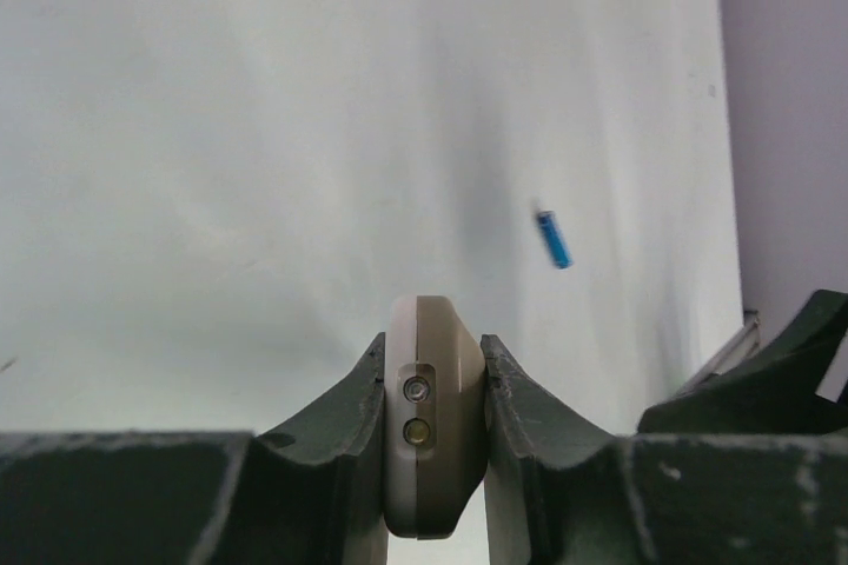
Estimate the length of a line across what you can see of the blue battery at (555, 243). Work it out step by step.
Real size ≈ 4.4 cm
Edges: (542, 211), (565, 268)
Size in pixels = √((565 - 542)² + (268 - 211)²) = 61 px
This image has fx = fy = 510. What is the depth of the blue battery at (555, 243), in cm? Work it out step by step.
Depth = focal length × real size / size in pixels = 510 × 4.4 / 61 = 36.8 cm
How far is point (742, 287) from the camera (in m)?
0.735
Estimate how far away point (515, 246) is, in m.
0.331
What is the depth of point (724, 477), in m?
0.032
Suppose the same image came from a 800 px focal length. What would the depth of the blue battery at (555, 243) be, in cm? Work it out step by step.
Depth = focal length × real size / size in pixels = 800 × 4.4 / 61 = 57.7 cm
